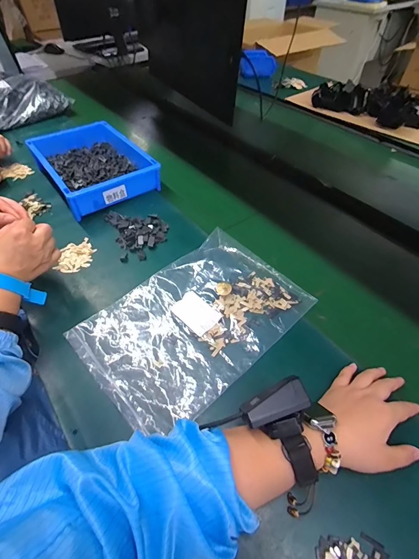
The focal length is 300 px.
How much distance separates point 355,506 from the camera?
0.318 meters

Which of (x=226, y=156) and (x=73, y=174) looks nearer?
(x=73, y=174)

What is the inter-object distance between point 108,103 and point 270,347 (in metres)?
1.564

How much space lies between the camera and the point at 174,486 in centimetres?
25.9

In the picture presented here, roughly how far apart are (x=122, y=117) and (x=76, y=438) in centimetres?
157.3

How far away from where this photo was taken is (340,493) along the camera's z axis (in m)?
0.325

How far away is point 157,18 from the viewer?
87.7 centimetres

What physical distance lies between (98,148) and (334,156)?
66.5 centimetres

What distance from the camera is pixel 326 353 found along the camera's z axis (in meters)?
0.428

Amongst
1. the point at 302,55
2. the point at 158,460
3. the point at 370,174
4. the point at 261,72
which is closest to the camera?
the point at 158,460

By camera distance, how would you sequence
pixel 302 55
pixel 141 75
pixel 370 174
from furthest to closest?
pixel 302 55
pixel 141 75
pixel 370 174

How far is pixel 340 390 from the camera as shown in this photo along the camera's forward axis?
36.9 centimetres

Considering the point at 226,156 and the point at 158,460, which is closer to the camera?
the point at 158,460

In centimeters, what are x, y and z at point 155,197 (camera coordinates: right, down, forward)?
(-12.4, -19.0, 69.6)

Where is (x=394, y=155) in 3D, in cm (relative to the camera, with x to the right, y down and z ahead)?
(51.9, -34.7, 84.6)

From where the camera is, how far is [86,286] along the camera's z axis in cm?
53.3

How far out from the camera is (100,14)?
142.2cm

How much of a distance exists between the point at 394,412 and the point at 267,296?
0.751 feet

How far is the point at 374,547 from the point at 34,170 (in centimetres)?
97.8

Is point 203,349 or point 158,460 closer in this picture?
point 158,460

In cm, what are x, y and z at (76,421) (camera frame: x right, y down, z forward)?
(-17.1, 18.2, 38.6)

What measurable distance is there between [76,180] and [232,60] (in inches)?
19.75

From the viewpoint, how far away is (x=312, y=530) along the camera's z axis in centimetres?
30.9
